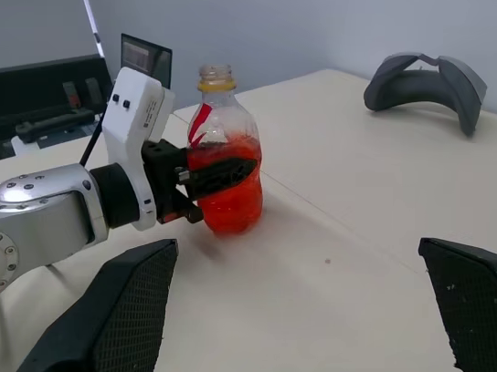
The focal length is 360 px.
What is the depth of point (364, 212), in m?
0.383
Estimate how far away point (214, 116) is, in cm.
30.0
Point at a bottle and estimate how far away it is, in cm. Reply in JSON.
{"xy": [222, 129], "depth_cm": 30.1}
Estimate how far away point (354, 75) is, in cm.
76.4
